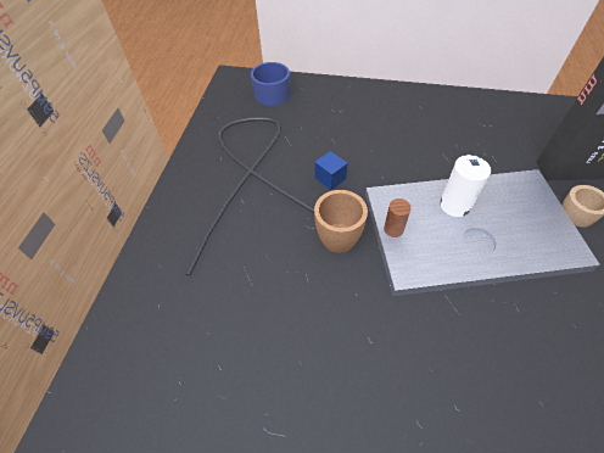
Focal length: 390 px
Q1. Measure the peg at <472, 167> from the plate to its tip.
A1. Approximately 56 mm

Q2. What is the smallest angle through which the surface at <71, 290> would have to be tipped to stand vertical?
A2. Approximately 0°

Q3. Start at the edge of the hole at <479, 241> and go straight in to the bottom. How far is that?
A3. Approximately 5 mm

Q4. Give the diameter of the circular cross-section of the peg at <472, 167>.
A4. Approximately 32 mm

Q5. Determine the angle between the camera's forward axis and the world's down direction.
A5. Approximately 35°

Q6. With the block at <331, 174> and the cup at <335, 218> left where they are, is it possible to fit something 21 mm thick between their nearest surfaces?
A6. Yes

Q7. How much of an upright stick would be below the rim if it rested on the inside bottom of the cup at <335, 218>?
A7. Approximately 42 mm

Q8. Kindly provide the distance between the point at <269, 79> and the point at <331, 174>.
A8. Approximately 216 mm

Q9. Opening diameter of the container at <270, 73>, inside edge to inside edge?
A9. Approximately 45 mm

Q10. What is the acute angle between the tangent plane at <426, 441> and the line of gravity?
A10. Approximately 90°

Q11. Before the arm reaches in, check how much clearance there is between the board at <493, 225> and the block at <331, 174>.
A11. Approximately 31 mm

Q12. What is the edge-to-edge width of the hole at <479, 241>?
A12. Approximately 32 mm

